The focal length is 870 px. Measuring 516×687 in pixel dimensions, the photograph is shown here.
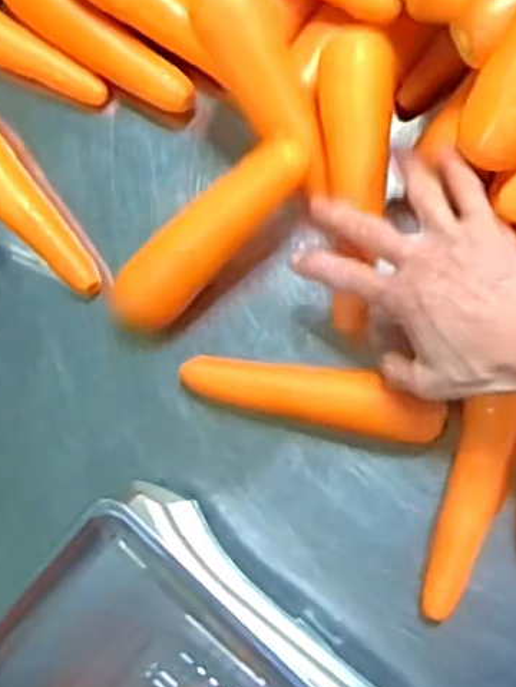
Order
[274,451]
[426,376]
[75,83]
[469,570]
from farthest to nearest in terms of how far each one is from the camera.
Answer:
1. [75,83]
2. [274,451]
3. [469,570]
4. [426,376]

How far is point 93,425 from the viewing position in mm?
607

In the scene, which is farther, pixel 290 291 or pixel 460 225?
pixel 290 291

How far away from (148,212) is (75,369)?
0.118 meters

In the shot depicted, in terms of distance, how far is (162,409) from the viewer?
59.0 centimetres

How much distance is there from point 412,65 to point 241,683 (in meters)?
0.389

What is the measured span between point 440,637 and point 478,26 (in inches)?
14.38

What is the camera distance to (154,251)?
0.547m

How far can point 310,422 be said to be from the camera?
1.823 ft

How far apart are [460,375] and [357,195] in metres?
0.143

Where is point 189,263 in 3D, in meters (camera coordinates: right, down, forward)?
(-0.041, -0.048, 0.547)

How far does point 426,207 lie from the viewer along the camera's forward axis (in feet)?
1.617

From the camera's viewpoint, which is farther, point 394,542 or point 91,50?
point 91,50

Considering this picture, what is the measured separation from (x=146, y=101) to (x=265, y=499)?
0.922ft

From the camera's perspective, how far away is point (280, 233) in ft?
1.973

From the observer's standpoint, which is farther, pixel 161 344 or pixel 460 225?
pixel 161 344

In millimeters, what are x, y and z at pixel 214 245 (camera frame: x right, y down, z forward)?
(-26, -59, 544)

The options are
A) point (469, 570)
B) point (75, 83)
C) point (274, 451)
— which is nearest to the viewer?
point (469, 570)

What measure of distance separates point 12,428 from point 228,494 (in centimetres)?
16.3

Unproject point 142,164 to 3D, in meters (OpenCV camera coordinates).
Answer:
(-0.079, -0.122, 0.622)

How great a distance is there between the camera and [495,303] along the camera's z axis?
436 millimetres

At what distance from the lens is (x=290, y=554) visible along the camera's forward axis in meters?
0.574

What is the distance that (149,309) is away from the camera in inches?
21.97
